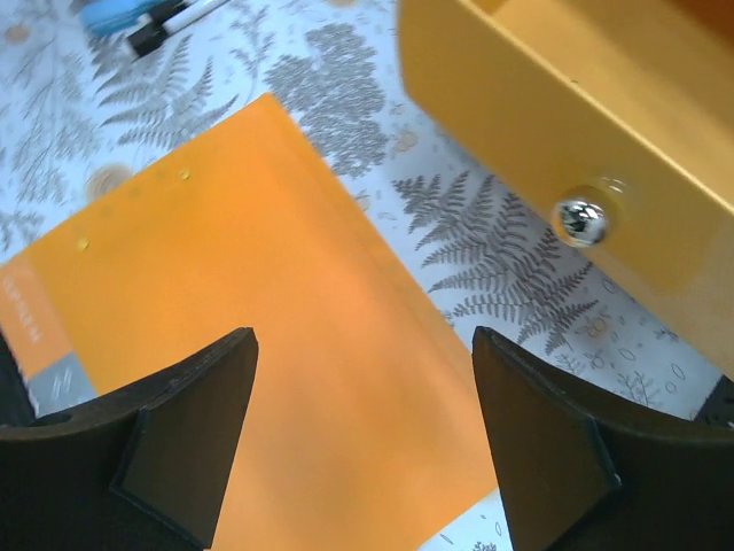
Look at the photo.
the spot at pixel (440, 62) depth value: 7.2 in.
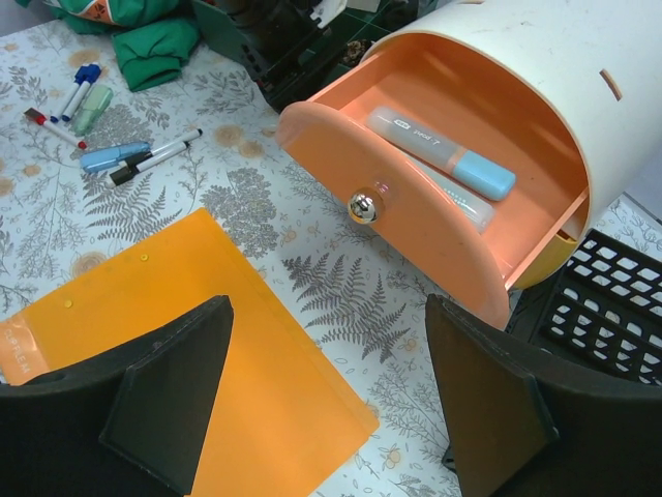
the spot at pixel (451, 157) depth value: 11.2 in.
